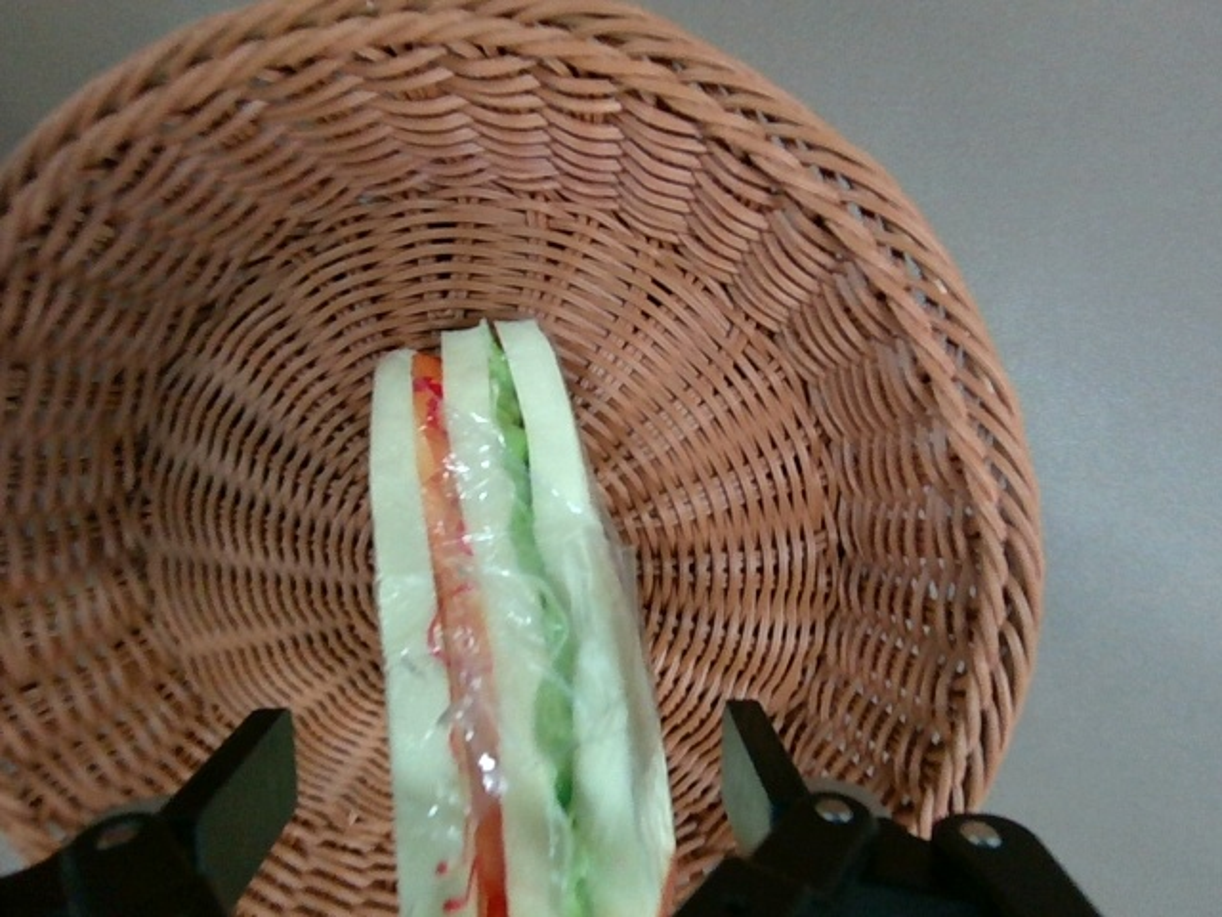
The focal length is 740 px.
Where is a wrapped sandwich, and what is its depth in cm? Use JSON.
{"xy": [510, 671], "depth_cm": 14.1}
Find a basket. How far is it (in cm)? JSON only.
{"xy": [802, 342], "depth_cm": 20.2}
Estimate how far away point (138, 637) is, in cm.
23.6
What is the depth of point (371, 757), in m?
0.25
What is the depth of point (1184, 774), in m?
0.25
